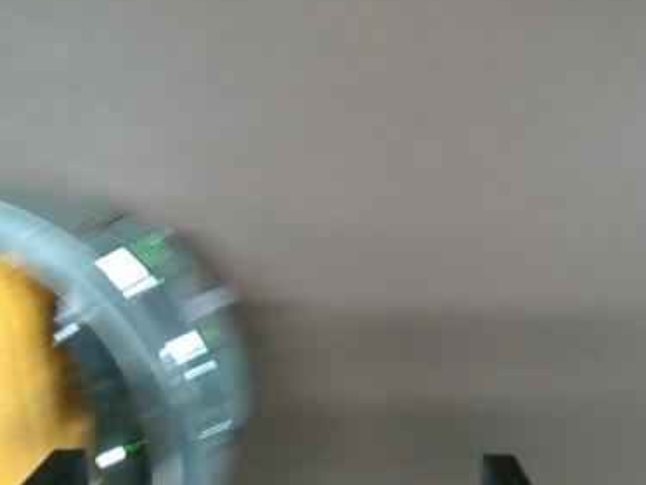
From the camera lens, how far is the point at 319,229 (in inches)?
15.79

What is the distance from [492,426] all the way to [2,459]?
273 millimetres

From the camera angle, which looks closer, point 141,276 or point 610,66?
point 141,276

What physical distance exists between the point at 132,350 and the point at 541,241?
10.14 inches

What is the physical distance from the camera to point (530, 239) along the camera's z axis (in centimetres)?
40.9

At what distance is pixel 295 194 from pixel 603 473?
0.26 meters

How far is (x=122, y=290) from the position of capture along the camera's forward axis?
10.37 inches

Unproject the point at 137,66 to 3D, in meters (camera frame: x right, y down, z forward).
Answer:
(-0.108, -0.103, 0.389)

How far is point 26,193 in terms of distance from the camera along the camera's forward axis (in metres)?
0.39

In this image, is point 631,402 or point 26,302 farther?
point 631,402

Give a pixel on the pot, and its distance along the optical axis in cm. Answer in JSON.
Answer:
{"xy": [167, 329], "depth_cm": 27.1}

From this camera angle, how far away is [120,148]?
1.285 feet

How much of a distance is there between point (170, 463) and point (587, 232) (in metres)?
0.28

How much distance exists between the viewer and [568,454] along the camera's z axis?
16.48 inches

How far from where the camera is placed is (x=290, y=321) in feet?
1.32

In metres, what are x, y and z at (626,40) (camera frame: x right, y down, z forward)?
(0.187, -0.125, 0.405)

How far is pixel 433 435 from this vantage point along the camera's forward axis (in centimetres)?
41.3

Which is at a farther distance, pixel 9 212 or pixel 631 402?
pixel 631 402
